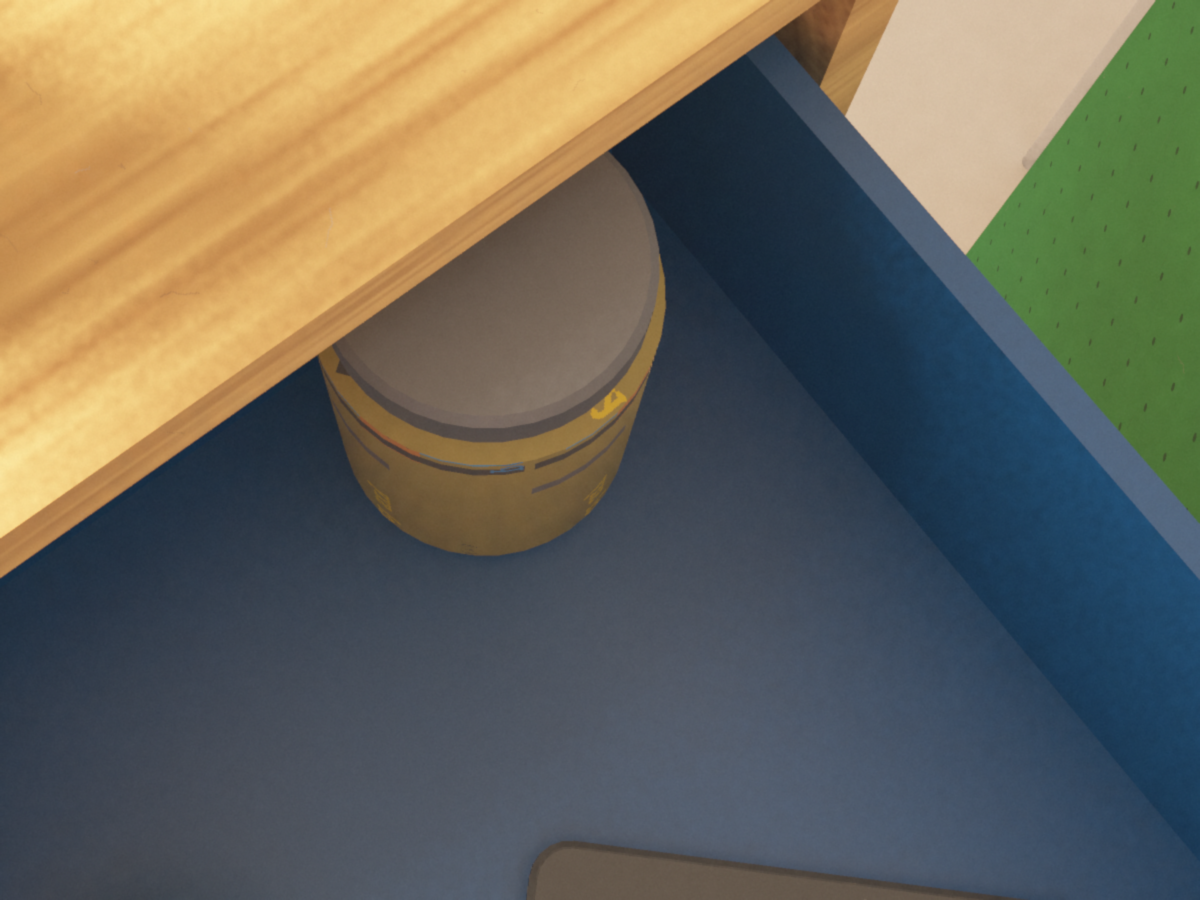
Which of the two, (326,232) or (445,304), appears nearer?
(326,232)

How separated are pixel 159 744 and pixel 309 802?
0.135 feet

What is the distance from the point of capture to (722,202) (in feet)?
1.442

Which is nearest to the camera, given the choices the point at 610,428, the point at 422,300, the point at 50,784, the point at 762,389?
the point at 422,300

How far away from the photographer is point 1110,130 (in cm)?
77.5

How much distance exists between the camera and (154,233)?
12.02 inches

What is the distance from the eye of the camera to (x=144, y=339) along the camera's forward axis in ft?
0.985

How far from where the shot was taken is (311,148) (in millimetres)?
311

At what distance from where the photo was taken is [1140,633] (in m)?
0.391

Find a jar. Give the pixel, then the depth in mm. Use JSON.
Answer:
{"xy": [508, 372], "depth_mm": 343}

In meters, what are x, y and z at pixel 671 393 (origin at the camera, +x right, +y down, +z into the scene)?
(0.020, -0.015, 0.472)

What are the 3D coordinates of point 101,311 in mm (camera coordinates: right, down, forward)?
(-87, -24, 301)

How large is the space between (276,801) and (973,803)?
7.07 inches

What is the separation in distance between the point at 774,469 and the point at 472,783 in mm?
116

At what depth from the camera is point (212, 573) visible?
45.1cm

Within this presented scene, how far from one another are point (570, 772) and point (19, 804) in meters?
0.139

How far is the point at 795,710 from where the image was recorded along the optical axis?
0.452 meters

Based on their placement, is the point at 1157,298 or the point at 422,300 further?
the point at 1157,298
